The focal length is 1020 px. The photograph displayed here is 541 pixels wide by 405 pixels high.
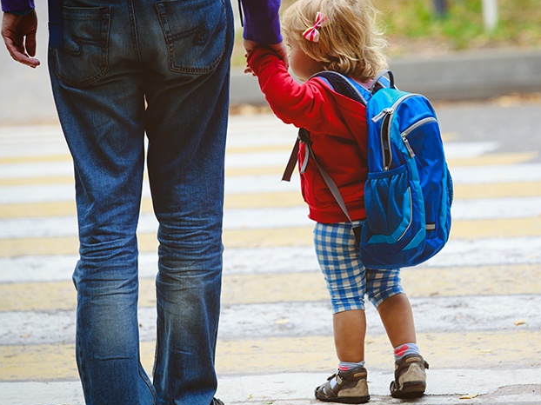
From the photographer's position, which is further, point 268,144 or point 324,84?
point 268,144

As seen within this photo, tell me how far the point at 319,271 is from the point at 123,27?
2.35 metres

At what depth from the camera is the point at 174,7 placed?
2.58 metres

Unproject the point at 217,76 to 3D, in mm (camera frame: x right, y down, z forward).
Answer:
(-144, -338, 2737)

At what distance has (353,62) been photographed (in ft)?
9.94

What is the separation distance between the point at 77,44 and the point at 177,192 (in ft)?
1.55

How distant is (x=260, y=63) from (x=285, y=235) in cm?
268

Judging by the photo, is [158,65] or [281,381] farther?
[281,381]

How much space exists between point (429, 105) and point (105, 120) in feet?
3.14

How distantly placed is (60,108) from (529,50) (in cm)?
803

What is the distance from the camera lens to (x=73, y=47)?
260 cm

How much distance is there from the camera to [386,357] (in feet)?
11.6

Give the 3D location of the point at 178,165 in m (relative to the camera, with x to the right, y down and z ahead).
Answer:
(-0.25, -0.10, 2.75)

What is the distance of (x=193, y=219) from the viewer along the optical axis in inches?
109

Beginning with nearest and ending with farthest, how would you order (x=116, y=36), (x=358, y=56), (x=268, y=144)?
1. (x=116, y=36)
2. (x=358, y=56)
3. (x=268, y=144)

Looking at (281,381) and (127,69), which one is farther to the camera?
(281,381)

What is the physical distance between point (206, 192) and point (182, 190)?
7 centimetres

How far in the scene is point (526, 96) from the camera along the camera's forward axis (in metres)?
9.57

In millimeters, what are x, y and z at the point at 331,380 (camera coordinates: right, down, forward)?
(189, 548, 3143)

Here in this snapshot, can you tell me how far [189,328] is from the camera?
2.79 meters

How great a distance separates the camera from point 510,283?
14.2 ft

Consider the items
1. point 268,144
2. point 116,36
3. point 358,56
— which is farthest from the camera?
point 268,144

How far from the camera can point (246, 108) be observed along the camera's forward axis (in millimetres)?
9964
